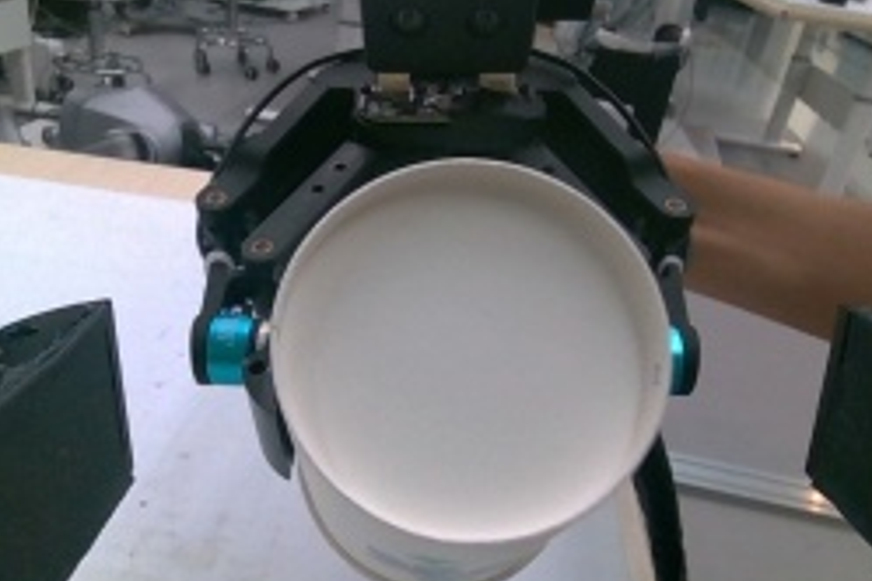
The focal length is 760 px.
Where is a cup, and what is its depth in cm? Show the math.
Location: (541, 320)
Edge pixels: (284, 419), (667, 319)
Size in the image = √((667 − 284)² + (419 − 319)²) = 396 px
Actual size ≈ 6.0 cm
Depth = focal length × actual size / size in the image = 760 × 6.0 / 396 = 11.5 cm
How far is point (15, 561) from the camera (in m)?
0.072
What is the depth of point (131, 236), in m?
0.523
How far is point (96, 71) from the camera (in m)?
2.611
